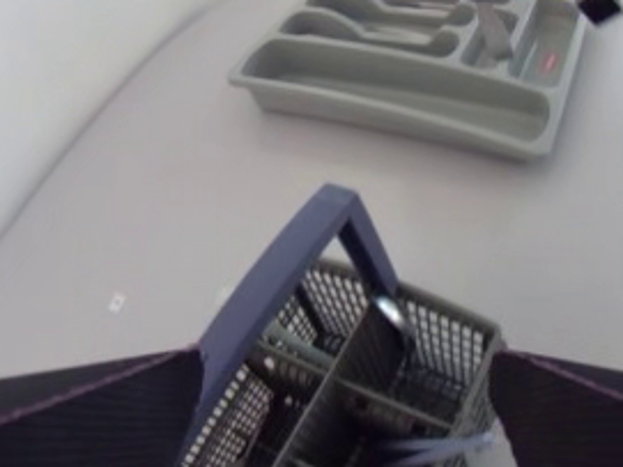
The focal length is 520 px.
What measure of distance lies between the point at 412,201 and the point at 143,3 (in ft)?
1.91

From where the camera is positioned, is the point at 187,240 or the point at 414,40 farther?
the point at 414,40

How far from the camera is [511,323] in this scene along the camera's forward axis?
0.38m

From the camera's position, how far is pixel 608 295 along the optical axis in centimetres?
36.3

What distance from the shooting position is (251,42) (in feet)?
2.37

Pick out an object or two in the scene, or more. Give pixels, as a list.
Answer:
- basket (320, 456)

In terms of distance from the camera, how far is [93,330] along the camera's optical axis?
486 mm

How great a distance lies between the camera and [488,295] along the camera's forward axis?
1.297 ft

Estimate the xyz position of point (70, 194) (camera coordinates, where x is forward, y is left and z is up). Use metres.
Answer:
(0.627, 0.315, 0.050)

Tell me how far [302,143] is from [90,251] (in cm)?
26.6

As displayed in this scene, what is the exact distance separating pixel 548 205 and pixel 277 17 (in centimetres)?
51.8

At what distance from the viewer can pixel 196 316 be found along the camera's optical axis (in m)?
0.46

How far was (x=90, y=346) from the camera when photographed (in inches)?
18.63

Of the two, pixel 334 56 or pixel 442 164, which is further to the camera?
pixel 334 56

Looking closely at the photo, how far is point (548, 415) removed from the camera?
84mm

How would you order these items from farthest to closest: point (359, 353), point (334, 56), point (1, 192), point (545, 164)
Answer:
point (1, 192) > point (334, 56) > point (545, 164) > point (359, 353)

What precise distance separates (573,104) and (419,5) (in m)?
0.28

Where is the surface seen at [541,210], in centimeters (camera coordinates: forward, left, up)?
(42.7, -20.1, 2.0)
